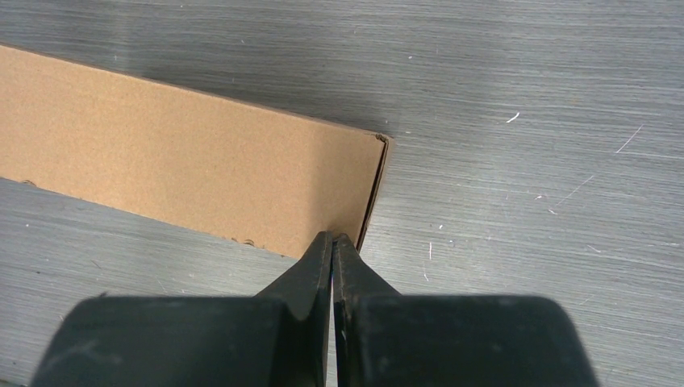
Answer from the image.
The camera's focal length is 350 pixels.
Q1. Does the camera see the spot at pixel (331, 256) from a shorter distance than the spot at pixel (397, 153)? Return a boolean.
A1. True

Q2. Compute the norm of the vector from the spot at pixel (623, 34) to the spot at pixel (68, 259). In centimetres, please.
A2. ~58.6 centimeters.

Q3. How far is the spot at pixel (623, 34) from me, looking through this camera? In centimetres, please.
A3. ~27.2 centimeters.

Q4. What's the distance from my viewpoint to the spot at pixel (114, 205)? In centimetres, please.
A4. ~16.2 centimeters.

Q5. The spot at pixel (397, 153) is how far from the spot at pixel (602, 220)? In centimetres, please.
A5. ~18.5 centimeters.

